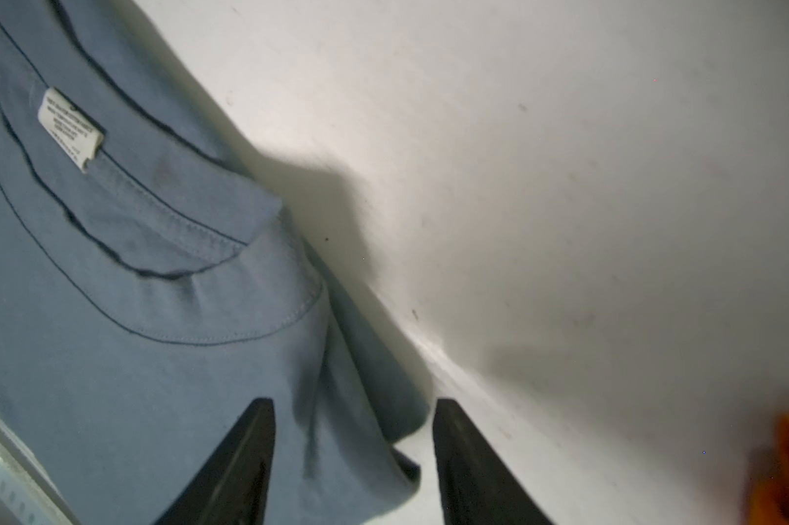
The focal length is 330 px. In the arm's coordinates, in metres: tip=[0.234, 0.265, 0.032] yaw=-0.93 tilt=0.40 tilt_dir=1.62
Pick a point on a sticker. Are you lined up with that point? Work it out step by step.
Sticker: pixel (61, 118)
Spot straight below the gripper: (372, 363)
Gap right in the image ≈ -0.116 m
Gap up in the image ≈ 0.078 m
Image right, in the arm's axes = (cos(yaw), sin(yaw)) = (cos(-0.93), sin(-0.93)) = (0.598, -0.802)
Image up, in the arm's axes = (-sin(yaw), cos(yaw)) = (0.802, 0.598)
Move = gap right · image right + gap up · image up = -0.116 · (0.598, -0.802) + 0.078 · (0.802, 0.598) = (-0.007, 0.140) m
New position = tip + move = (0.234, 0.265) + (-0.007, 0.140) = (0.227, 0.405) m
Length of the move = √((-0.007)² + 0.140²) = 0.140 m
Lined up (within 0.02 m)? 0.140 ≥ 0.02, so no
